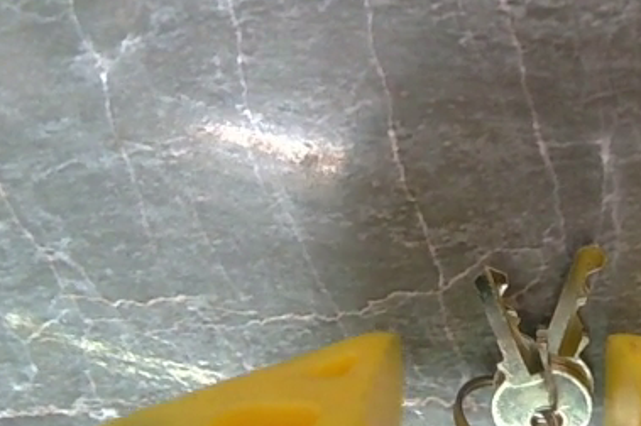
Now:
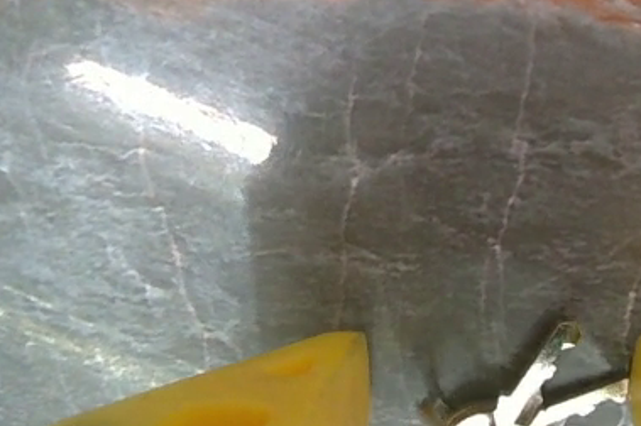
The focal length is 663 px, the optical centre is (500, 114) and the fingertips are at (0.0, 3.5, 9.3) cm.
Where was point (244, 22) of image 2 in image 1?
out of view
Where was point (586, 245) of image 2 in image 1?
[325, 90]
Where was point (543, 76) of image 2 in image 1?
out of view
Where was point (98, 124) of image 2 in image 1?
out of view
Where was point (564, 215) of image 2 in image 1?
[292, 62]
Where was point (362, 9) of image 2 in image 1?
out of view
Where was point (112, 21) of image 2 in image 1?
out of view
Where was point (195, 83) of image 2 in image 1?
out of view
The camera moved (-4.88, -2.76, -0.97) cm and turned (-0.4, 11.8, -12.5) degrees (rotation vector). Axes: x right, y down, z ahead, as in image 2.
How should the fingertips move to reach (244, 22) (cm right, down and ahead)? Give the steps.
Same point in image 1: out of view, so can't triangulate
Depth by eye: about 7.9 cm
Right of the camera = (x - centre x) * depth / focal length = (244 - 500) * 7.9 / 663 = -3.1 cm
Down from the camera = (y - centre y) * depth / focal length = (22 - 114) * 7.9 / 663 = -1.1 cm
Offset = (right, down, depth) - fingertips = (-3.1, -1.1, 7.9) - (0.0, 3.5, 9.3) = (-3.1, -4.6, -1.4) cm
Is that point where the fingertips would close? no
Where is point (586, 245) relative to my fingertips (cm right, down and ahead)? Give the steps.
Same point in image 1: (325, 90)
Lens distortion: small
Without the rotation = (325, 90) rotated by (0.4, -11.8, 12.5) degrees = (180, 27)
Parallax in x = 180 - 586 = -406 px
Pixels from centre = 180 - 500 = -320 px
Depth = (focal length * move right - pixels from centre * move ahead) / parallax = (663 * (-4.88) - (-320) * (-0.97)) / (-406) = (-3235.44 - 310.4) / (-406) = -3545.84 / (-406) = 8.7 cm
Right of the camera = (x - centre x) * depth / focal length = (586 - 500) * 8.7 / 663 = 1.1 cm
Down from the camera = (y - centre y) * depth / focal length = (245 - 114) * 8.7 / 663 = 1.7 cm
Offset = (right, down, depth) - fingertips = (1.1, 1.7, 8.7) - (0.0, 3.5, 9.3) = (1.1, -1.8, -0.6) cm
Is that point where the fingertips would close? no
